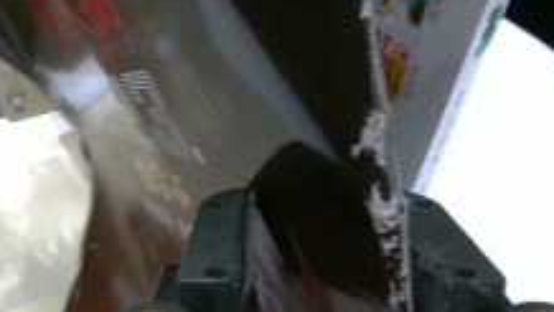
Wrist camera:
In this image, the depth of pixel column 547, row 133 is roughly forty-two centimetres.
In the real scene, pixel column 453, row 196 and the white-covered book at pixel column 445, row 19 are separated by eighteen centimetres, point to point.
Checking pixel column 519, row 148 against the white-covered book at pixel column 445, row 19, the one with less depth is the white-covered book at pixel column 445, row 19.
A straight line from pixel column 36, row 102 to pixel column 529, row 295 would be thirty-one centimetres long.
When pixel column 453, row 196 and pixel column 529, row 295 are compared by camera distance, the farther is pixel column 453, row 196.
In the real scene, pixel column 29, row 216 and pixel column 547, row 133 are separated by thirty-seven centimetres, point to point.
